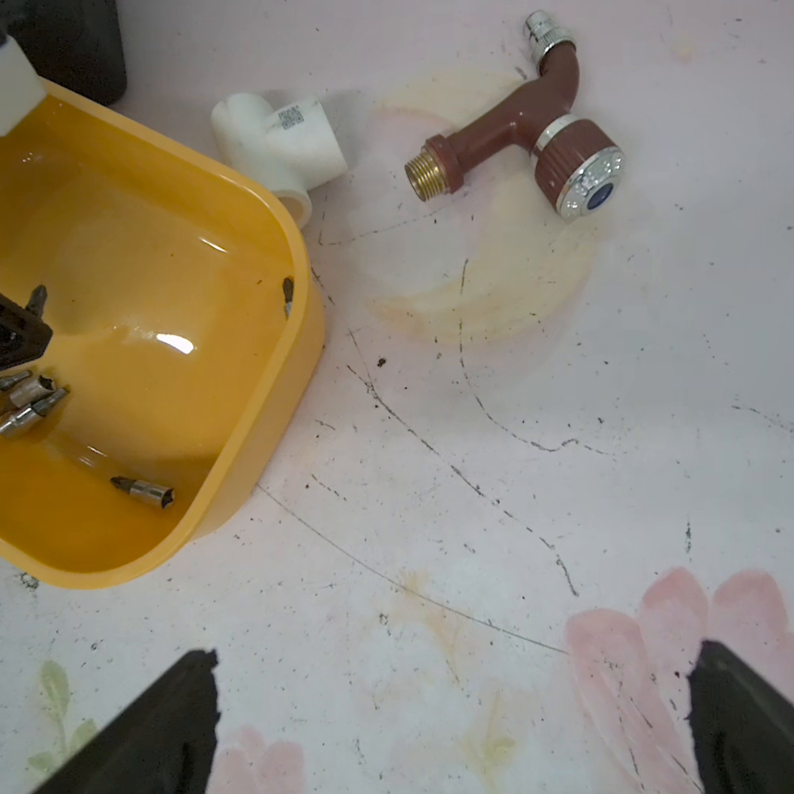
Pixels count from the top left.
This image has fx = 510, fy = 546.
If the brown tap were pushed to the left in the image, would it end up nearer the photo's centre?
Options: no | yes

yes

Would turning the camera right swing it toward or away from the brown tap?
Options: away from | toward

toward

